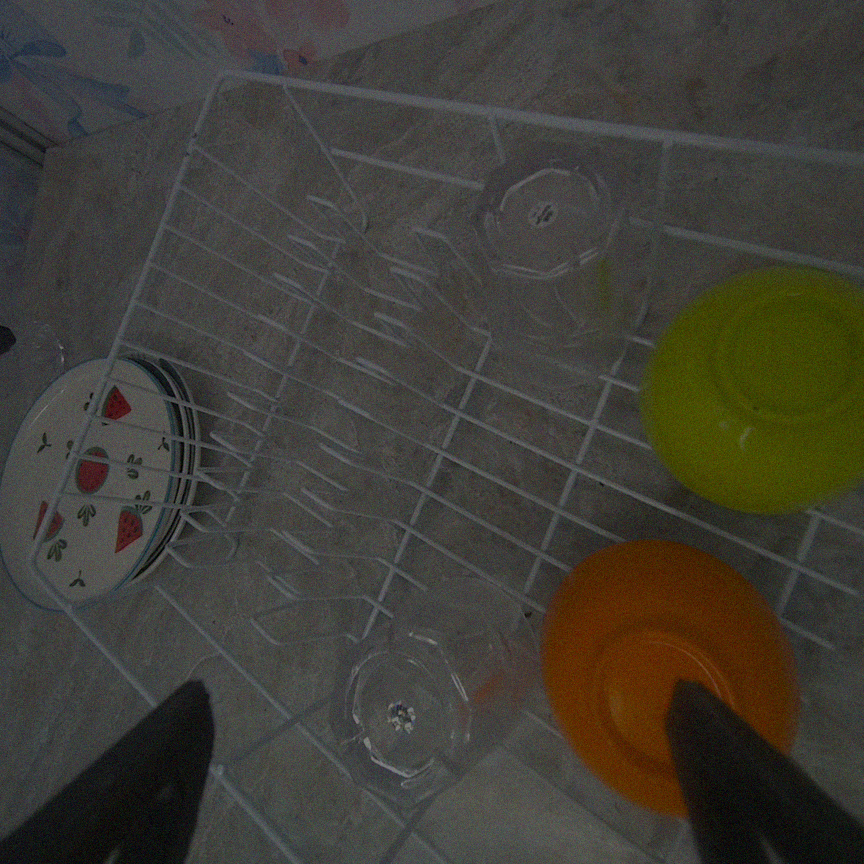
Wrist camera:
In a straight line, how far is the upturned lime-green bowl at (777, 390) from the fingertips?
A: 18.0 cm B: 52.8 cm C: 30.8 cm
A

